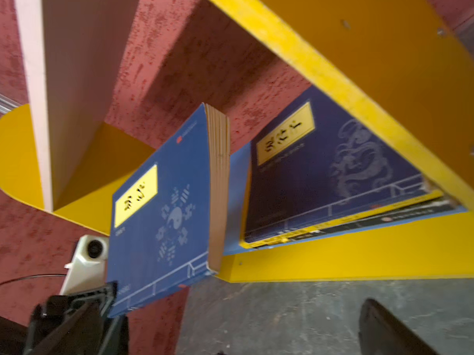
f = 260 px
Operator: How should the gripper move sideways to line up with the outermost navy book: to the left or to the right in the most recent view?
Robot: right
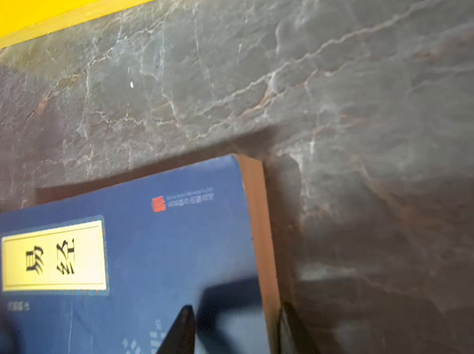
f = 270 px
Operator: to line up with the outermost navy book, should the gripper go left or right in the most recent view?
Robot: left
